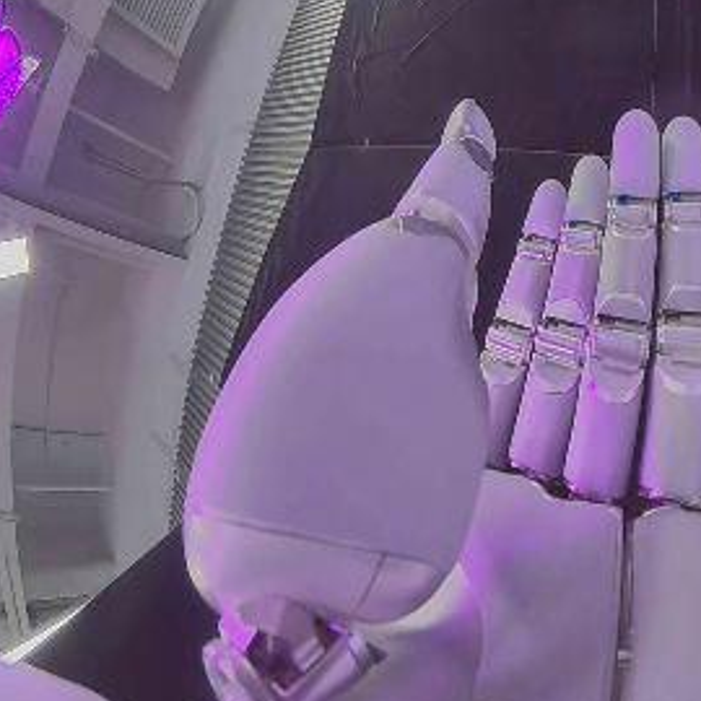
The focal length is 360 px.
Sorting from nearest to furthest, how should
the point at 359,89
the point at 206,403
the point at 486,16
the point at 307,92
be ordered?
the point at 486,16 < the point at 359,89 < the point at 307,92 < the point at 206,403

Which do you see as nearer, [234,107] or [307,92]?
[307,92]

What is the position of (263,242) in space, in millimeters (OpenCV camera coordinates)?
(-327, -305, 1260)

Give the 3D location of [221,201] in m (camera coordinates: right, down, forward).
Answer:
(-0.610, -0.518, 1.521)

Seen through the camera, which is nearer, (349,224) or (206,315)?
(349,224)

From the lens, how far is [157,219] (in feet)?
6.061

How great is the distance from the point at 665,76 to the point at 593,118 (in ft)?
0.602

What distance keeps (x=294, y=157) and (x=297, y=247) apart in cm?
29.5

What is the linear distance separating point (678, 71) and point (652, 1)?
17.7 cm

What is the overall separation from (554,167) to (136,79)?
7.023 ft

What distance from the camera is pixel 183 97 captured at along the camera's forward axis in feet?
5.896

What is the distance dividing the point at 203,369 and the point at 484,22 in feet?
4.797

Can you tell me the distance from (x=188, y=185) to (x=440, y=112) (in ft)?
4.807

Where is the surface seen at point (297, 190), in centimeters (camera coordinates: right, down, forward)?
(-19.3, -42.5, 114.4)

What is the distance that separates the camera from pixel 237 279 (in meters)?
1.362

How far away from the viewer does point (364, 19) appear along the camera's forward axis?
3.293 ft

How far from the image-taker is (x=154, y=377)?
5.792 feet

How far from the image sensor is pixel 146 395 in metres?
1.770

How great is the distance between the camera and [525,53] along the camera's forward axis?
2.032ft

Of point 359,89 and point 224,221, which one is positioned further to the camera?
point 224,221

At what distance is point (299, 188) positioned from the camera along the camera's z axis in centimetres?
113.5

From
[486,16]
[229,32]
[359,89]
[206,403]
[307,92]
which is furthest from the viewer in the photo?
[229,32]

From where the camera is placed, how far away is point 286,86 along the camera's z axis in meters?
1.289
